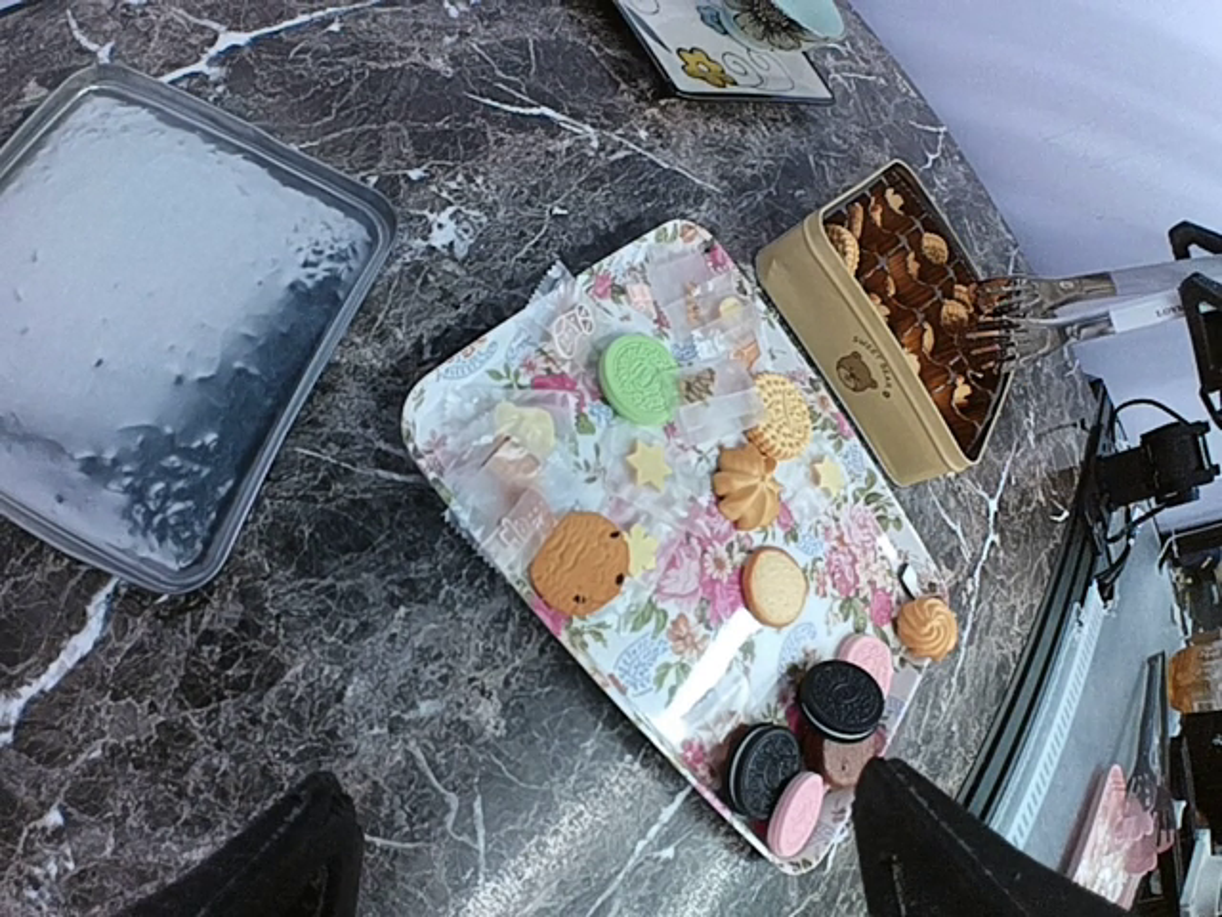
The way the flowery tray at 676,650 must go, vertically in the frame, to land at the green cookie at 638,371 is up.
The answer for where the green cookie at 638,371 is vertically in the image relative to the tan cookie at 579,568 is up.
